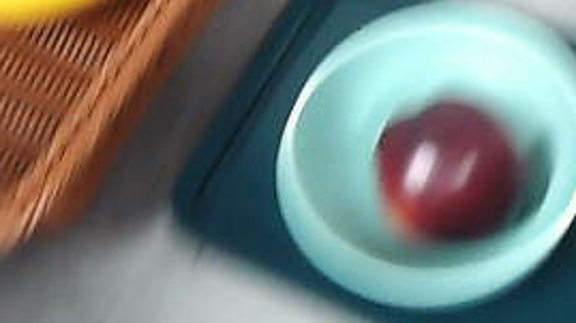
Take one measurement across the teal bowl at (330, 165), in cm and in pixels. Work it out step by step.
True size ~ 11.9 cm
Edges: (303, 85), (571, 219)
Size in the image = sqrt((571 - 303)**2 + (219 - 85)**2) = 300 px
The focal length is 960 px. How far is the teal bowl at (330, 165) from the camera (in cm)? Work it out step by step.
Depth = focal length * true size / size in the image = 960 * 11.9 / 300 = 38.1 cm
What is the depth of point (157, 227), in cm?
43.6
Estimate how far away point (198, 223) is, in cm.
42.9
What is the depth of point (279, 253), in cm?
41.8
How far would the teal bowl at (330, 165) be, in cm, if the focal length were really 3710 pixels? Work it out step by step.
Depth = focal length * true size / size in the image = 3710 * 11.9 / 300 = 147.2 cm
